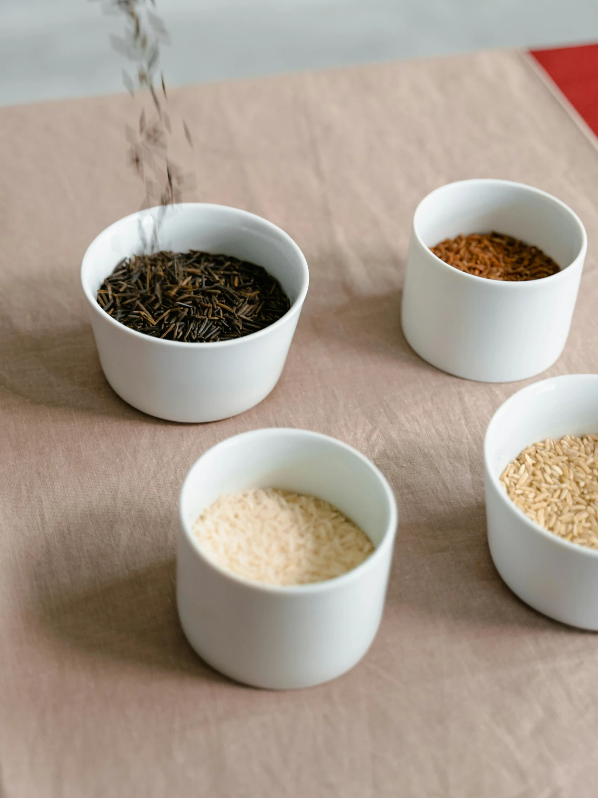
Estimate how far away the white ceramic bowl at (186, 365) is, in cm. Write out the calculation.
Opposite edges: (82, 288), (308, 288)
True span ≈ 9.6 cm
Apparent span = 308 − 82 = 226 px
Focal length ≈ 2410 px
Distance from the camera = focal length × true span / apparent span = 2410 × 9.6 / 226 = 102.4 cm
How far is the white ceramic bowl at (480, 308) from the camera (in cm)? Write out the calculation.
Opposite edges: (494, 179), (494, 382)
True span ≈ 8.9 cm
Apparent span = 382 − 179 = 203 px
Distance from the camera = focal length × true span / apparent span = 2410 × 8.9 / 203 = 105.7 cm
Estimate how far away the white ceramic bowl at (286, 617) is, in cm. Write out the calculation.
Opposite edges: (286, 428), (286, 689)
True span ≈ 10.1 cm
Apparent span = 689 − 428 = 261 px
Distance from the camera = focal length × true span / apparent span = 2410 × 10.1 / 261 = 93.3 cm
